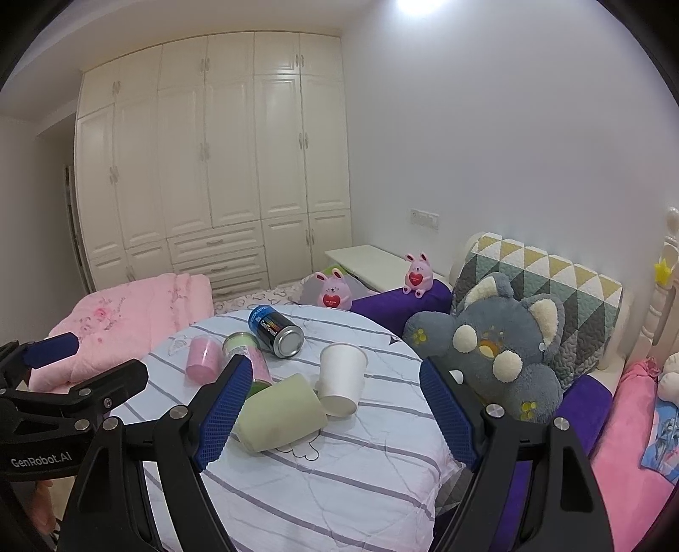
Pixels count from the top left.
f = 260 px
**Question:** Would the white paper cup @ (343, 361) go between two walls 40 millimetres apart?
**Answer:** no

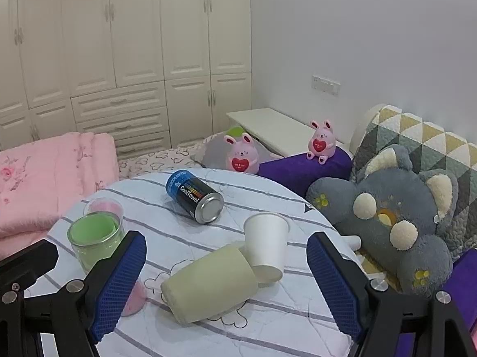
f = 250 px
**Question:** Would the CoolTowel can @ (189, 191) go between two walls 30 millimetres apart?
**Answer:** no

